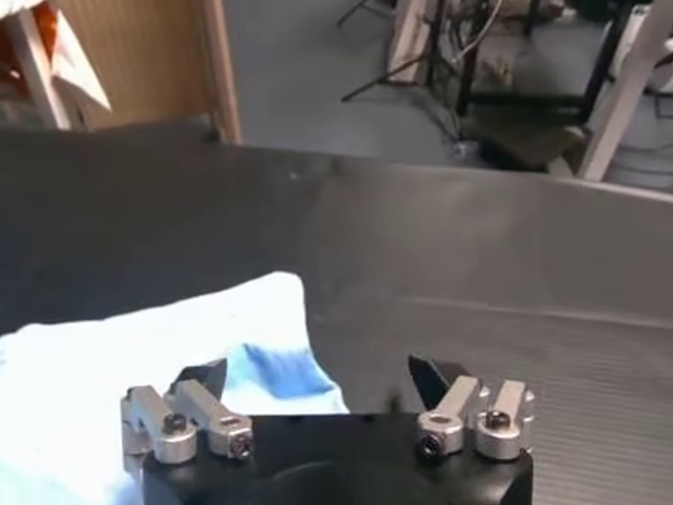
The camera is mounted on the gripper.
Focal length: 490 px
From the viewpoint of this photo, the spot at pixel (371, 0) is 3.320 m away.
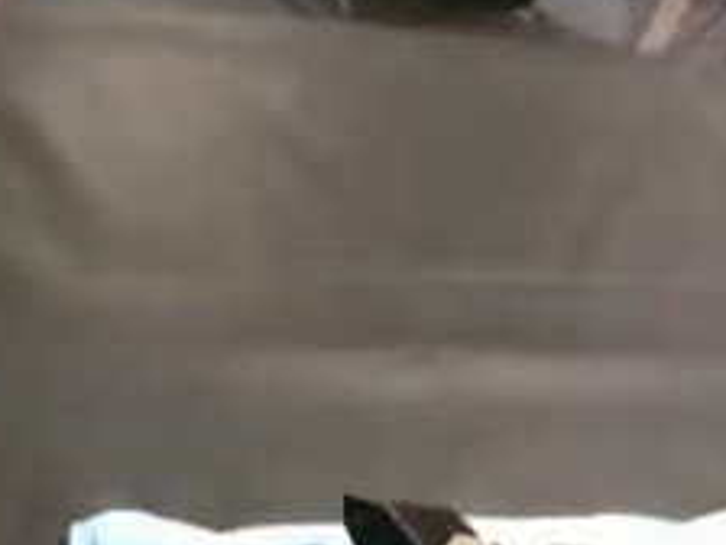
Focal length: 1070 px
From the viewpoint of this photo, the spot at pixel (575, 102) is 0.450 m away.
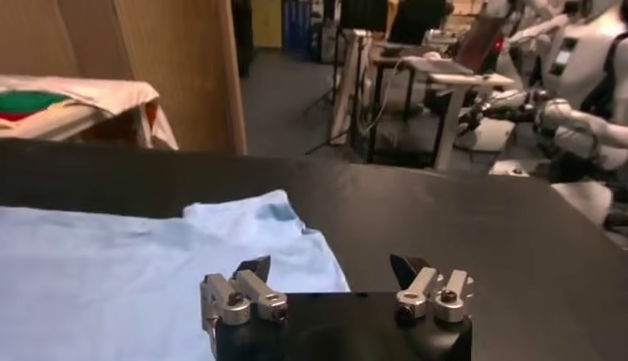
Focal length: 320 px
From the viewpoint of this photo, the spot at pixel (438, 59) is 1.786 m away.
